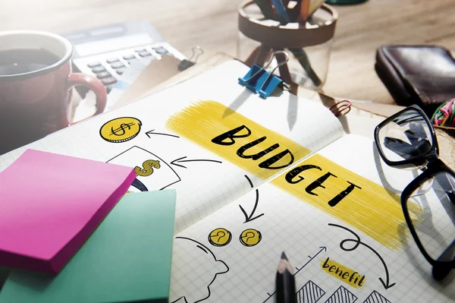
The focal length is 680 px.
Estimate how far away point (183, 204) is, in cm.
50.3
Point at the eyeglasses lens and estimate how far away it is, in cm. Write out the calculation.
Pixel: (406, 137)
Edges: (382, 150), (426, 124)
Size in pixels = sqrt((426 - 382)^2 + (150 - 124)^2) = 51 px
Actual size ≈ 4.5 cm
Depth = focal length * actual size / size in pixels = 680 * 4.5 / 51 = 60.0 cm
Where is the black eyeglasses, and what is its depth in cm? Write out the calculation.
Pixel: (426, 187)
Edges: (402, 110), (447, 273)
Size in pixels = sqrt((447 - 402)^2 + (273 - 110)^2) = 169 px
Actual size ≈ 13.1 cm
Depth = focal length * actual size / size in pixels = 680 * 13.1 / 169 = 52.7 cm
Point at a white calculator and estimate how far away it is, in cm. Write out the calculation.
Pixel: (117, 48)
Edges: (73, 55), (169, 44)
Size in pixels = sqrt((169 - 73)^2 + (55 - 44)^2) = 97 px
Actual size ≈ 10.4 cm
Depth = focal length * actual size / size in pixels = 680 * 10.4 / 97 = 72.9 cm
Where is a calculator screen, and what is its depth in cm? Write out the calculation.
Pixel: (112, 44)
Edges: (76, 50), (151, 37)
Size in pixels = sqrt((151 - 76)^2 + (50 - 37)^2) = 76 px
Actual size ≈ 8.3 cm
Depth = focal length * actual size / size in pixels = 680 * 8.3 / 76 = 74.3 cm
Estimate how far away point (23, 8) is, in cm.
85.5
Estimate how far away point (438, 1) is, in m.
0.979
